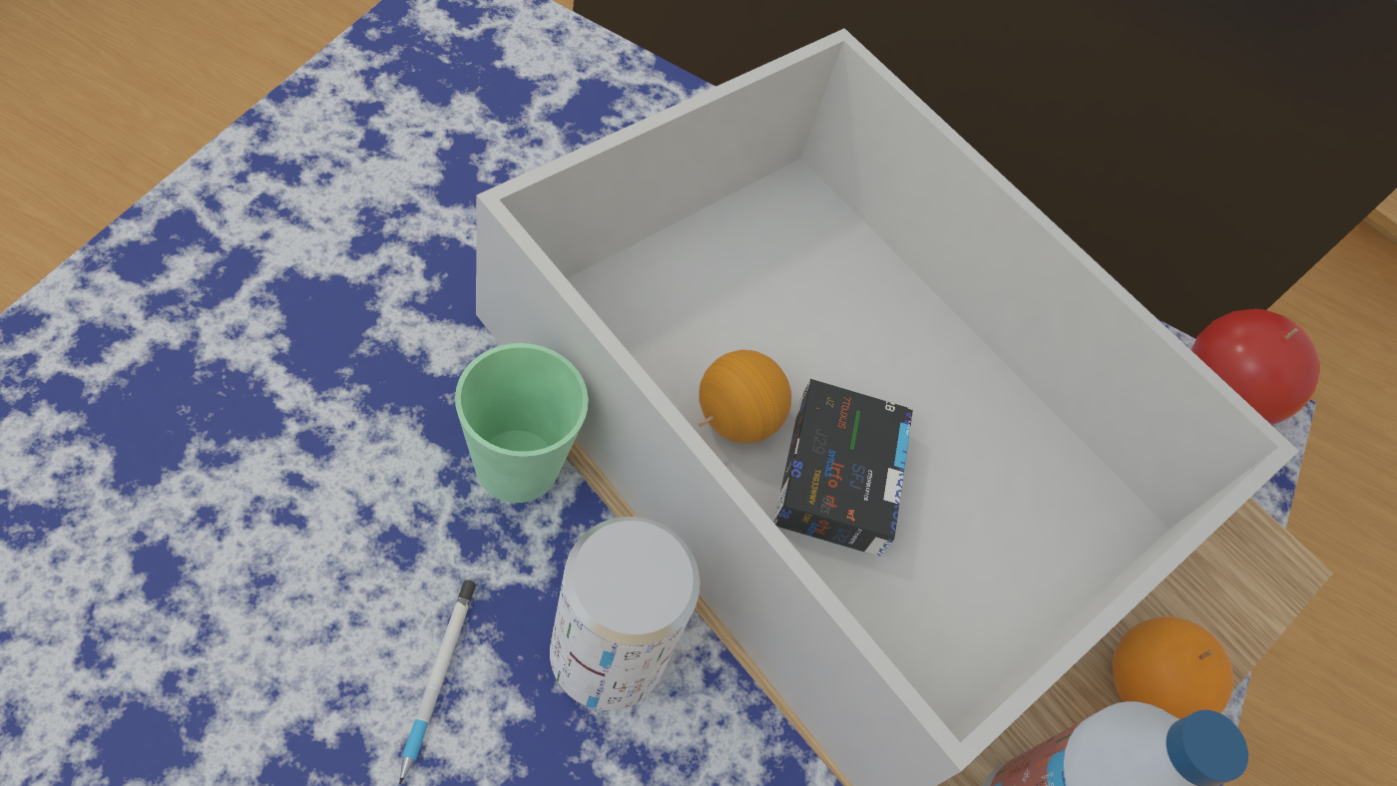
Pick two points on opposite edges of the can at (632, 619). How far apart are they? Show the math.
Real span ≈ 6.2 cm
Opposite edges: (561, 584), (677, 642)
Apparent span = √((677 - 561)² + (642 - 584)²) = 130 px
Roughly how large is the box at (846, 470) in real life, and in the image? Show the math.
Real span ≈ 10.0 cm
Opposite edges: (831, 541), (863, 394)
Apparent span = √((863 - 831)² + (541 - 394)²) = 150 px
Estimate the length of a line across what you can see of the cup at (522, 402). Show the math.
Real span ≈ 8.9 cm
Opposite edges: (504, 345), (549, 489)
Apparent span = √((549 - 504)² + (489 - 345)²) = 151 px
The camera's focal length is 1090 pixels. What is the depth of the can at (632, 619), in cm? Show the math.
Distance = focal length × real span / apparent span = 1090 × 6.2 / 130 = 52.0 cm
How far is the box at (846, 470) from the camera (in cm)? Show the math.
Distance = focal length × real span / apparent span = 1090 × 10.0 / 150 = 72.7 cm
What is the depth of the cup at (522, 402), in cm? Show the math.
Distance = focal length × real span / apparent span = 1090 × 8.9 / 151 = 64.2 cm
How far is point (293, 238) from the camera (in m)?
0.733
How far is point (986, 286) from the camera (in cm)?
75.7
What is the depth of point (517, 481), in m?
0.625
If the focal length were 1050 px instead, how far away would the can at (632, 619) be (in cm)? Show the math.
Distance = focal length × real span / apparent span = 1050 × 6.2 / 130 = 50.1 cm
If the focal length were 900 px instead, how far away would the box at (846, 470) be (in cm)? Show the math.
Distance = focal length × real span / apparent span = 900 × 10.0 / 150 = 60.0 cm
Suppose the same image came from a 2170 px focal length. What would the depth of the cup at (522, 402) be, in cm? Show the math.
Distance = focal length × real span / apparent span = 2170 × 8.9 / 151 = 127.9 cm
